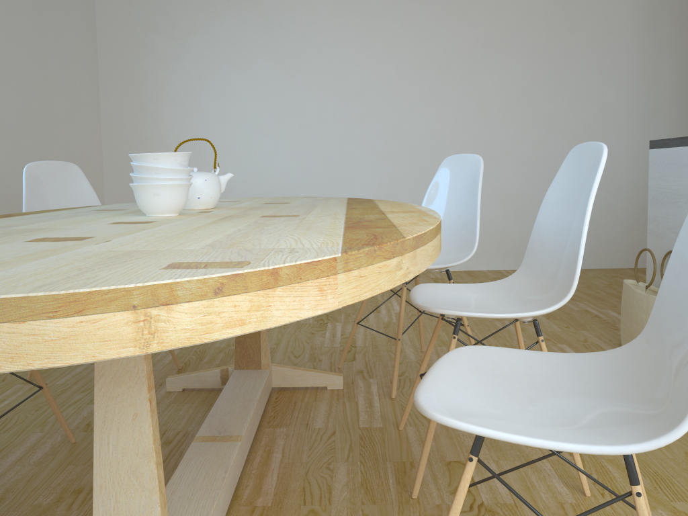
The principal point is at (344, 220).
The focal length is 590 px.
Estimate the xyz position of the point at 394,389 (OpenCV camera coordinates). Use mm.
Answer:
(184, 619, 2181)

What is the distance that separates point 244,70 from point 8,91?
1.82 metres

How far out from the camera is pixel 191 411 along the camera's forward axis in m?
2.09

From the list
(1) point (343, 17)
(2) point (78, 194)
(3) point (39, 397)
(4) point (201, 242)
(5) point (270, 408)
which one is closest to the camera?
(4) point (201, 242)

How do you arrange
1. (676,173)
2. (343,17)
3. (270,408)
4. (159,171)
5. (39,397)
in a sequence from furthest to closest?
(343,17), (676,173), (39,397), (270,408), (159,171)

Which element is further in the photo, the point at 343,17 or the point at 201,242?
the point at 343,17

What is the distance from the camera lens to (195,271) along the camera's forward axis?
619 millimetres

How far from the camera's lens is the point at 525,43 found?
4.82 meters

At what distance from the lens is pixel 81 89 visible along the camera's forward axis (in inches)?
179

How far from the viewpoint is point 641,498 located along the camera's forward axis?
2.66 feet

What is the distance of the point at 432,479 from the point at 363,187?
136 inches

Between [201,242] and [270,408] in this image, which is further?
[270,408]

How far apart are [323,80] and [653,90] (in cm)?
269

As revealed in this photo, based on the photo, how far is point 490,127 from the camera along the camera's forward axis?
4871 mm

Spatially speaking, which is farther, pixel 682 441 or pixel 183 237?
pixel 682 441

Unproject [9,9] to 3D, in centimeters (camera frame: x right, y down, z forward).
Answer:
(-202, -128, 360)

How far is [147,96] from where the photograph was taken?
192 inches

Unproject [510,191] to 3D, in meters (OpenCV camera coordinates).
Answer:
(1.37, -0.24, 4.91)

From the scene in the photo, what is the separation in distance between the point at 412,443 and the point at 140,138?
3875 millimetres

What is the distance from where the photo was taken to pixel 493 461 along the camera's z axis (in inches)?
66.6

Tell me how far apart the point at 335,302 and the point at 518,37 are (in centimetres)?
461

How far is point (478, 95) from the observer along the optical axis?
15.9ft

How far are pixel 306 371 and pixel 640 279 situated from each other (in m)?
3.19
